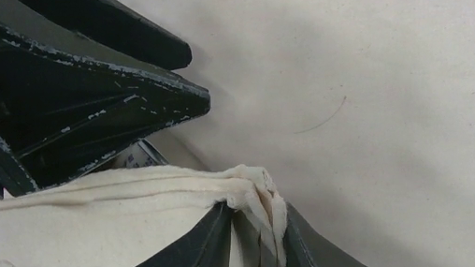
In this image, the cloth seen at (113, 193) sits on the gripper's left.
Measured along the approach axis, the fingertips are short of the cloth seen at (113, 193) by 1.8 centimeters.
